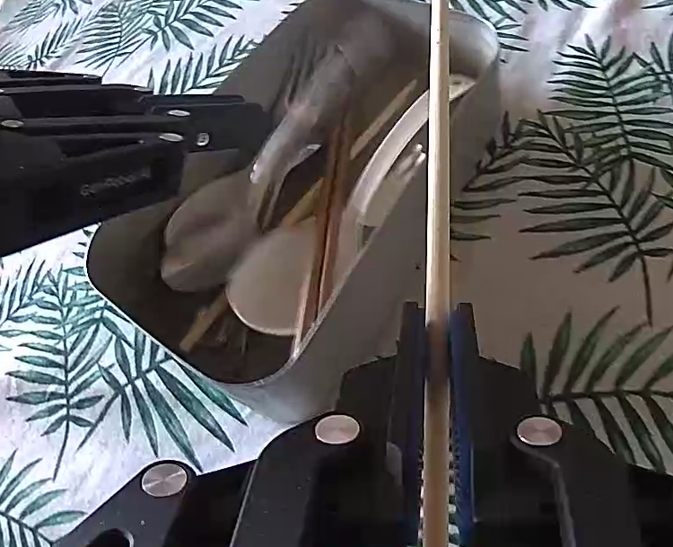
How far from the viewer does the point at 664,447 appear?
18.5 centimetres

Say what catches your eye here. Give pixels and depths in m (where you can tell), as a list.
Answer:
- tray (378, 290): 0.221 m
- pale chopstick (438, 209)

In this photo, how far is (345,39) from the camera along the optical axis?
0.306 meters

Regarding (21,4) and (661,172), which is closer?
(661,172)

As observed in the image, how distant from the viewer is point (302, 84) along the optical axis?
0.312 m

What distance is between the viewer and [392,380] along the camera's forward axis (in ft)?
0.322

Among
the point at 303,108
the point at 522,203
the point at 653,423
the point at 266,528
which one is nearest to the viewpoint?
the point at 266,528

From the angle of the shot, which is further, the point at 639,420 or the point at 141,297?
the point at 141,297

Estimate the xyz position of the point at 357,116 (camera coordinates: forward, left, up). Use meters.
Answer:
(0.301, -0.011, 0.087)

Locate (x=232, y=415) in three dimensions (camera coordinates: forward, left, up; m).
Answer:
(0.242, 0.048, -0.064)

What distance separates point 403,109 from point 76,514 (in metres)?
0.276

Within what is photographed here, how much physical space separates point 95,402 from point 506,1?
0.350 metres

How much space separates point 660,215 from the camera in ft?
0.755

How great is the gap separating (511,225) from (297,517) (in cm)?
20.8

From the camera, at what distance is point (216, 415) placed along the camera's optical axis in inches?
9.60

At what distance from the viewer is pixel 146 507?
0.229ft

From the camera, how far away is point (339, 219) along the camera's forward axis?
10.12 inches

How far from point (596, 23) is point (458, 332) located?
28.7 cm
